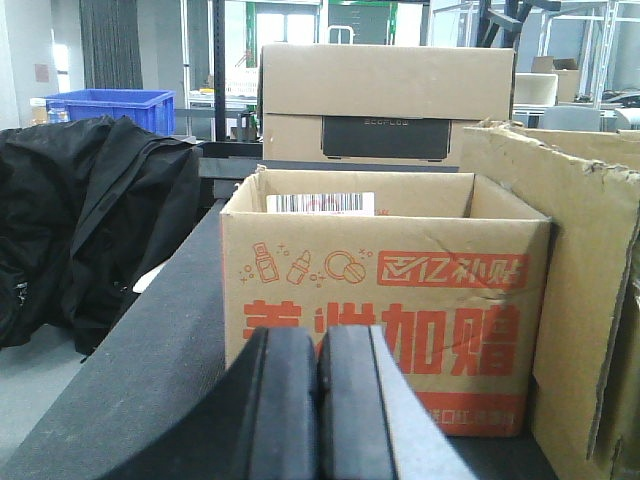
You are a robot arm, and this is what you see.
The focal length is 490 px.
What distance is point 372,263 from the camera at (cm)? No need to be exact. Point 372,263 is at a depth of 31 cm.
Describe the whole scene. A cardboard box with orange-red Chinese printing on its front sits on a dark surface, with dark gripper fingers in front of it at the bottom of the view. More cardboard stands behind it and on the right. Black fabric is draped on the left, with a blue plastic crate behind it.
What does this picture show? It shows an open cardboard box with orange-red printing on a dark surface, seen from behind a dark gripper, with more cardboard and black fabric around it.
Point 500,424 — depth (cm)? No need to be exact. Point 500,424 appears at a camera distance of 33 cm.
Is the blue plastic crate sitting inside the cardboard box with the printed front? No, the blue crate is in the background on the left.
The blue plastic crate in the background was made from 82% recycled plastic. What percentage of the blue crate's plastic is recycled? The blue crate's plastic is 82% recycled.
